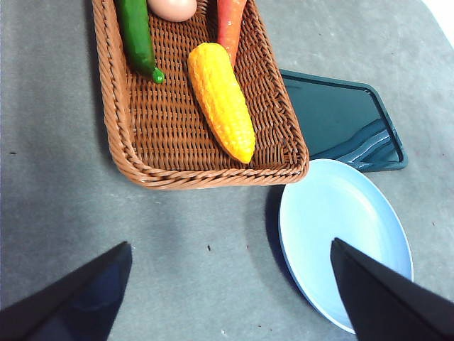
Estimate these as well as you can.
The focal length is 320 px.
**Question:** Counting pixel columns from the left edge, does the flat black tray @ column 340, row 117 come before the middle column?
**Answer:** No.

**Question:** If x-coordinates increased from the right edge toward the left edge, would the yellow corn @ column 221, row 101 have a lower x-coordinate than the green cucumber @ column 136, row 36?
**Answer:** Yes.

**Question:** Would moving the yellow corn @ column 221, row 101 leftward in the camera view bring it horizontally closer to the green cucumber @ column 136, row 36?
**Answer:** Yes.

